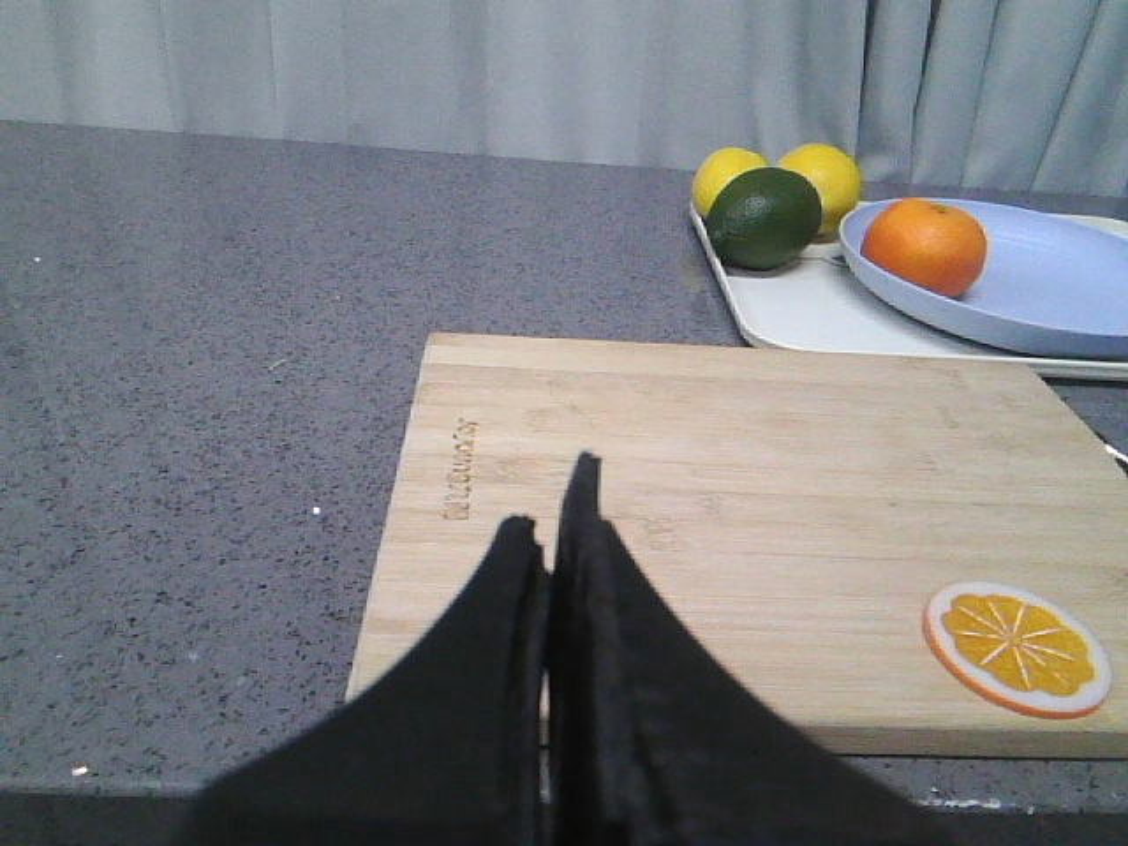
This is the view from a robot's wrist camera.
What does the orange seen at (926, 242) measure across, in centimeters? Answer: approx. 7.0 centimeters
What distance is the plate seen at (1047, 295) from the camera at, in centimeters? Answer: approx. 60.6 centimeters
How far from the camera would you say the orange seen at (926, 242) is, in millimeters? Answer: approx. 536 millimeters
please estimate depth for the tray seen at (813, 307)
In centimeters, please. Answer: approx. 56.3 centimeters
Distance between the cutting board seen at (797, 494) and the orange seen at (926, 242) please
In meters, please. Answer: approx. 0.253 meters
